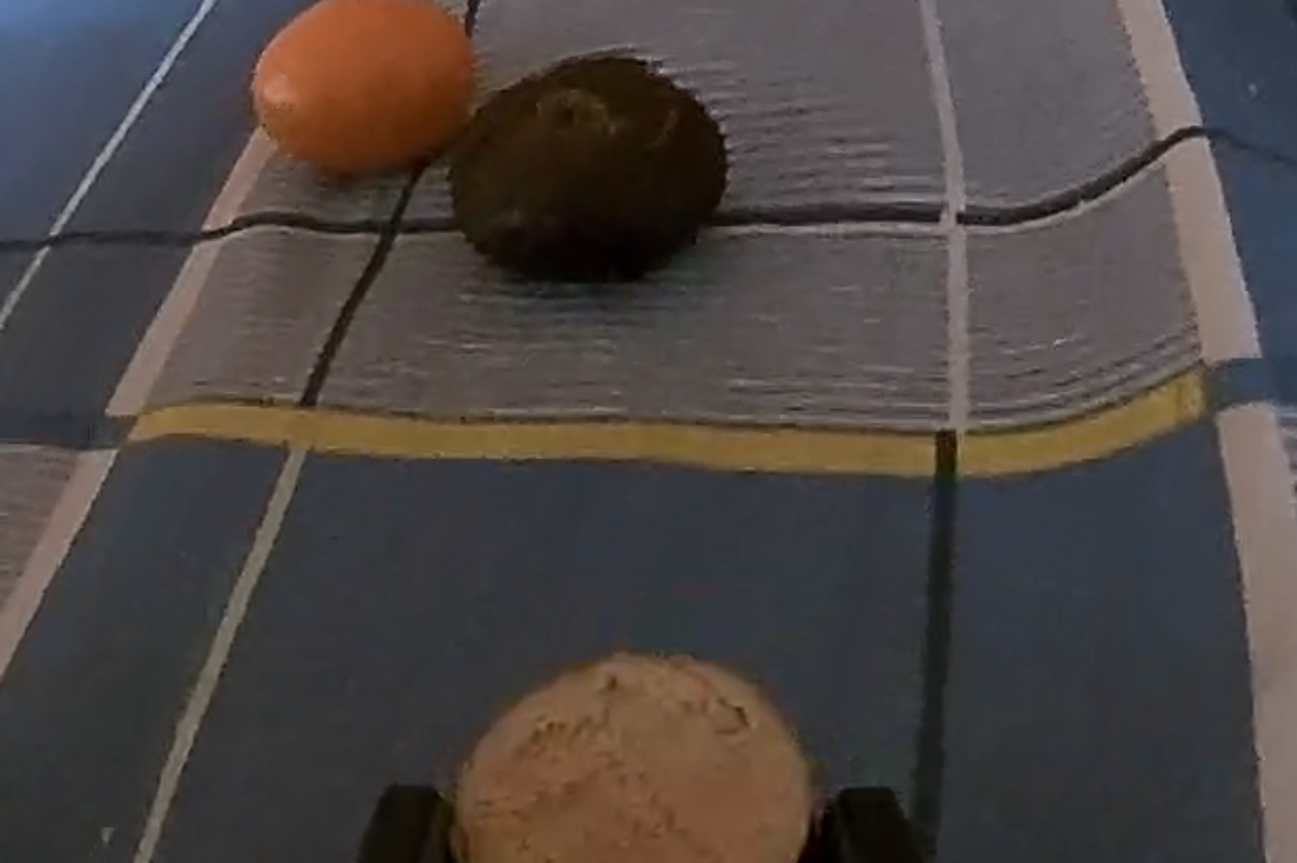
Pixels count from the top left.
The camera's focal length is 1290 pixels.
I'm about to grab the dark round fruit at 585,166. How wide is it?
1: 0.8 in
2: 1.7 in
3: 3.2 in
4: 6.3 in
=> 2
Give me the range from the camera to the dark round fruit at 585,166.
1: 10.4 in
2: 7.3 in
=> 2
